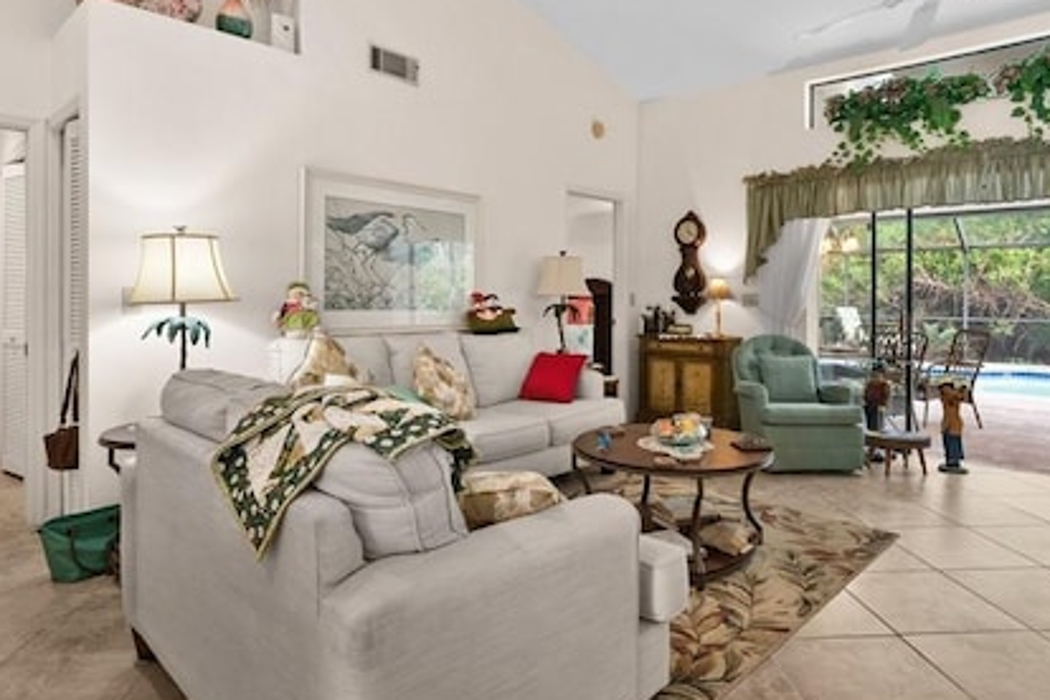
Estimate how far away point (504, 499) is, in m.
1.527
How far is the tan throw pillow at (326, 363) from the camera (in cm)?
339.3
